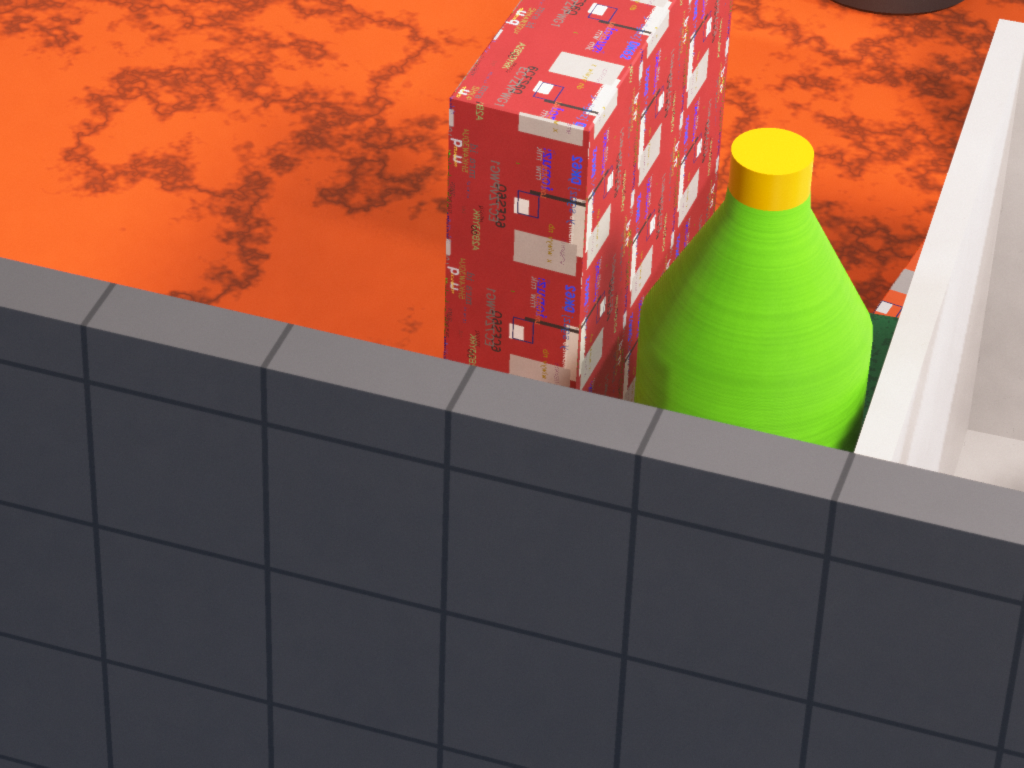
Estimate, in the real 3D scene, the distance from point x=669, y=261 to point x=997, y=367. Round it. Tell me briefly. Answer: Going straight from point x=669, y=261 to point x=997, y=367 covers 0.2 meters.
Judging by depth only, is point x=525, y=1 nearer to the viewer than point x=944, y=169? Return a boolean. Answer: true
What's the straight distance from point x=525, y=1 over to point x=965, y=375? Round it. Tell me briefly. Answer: distance from point x=525, y=1 to point x=965, y=375 is roughly 0.3 meters
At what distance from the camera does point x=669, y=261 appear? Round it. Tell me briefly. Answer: Point x=669, y=261 lies at roughly 1.4 meters from the camera.
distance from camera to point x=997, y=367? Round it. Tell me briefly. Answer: Looking through the camera, point x=997, y=367 is about 1.5 meters away.
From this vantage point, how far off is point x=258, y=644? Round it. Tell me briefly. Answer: Along the camera's viewing axis, point x=258, y=644 is 0.9 meters out.
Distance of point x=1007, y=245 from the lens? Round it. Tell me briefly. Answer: From the viewpoint of this photo, point x=1007, y=245 is 1.5 meters away.
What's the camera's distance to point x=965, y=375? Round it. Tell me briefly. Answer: The camera sees point x=965, y=375 at a depth of 1.5 meters.
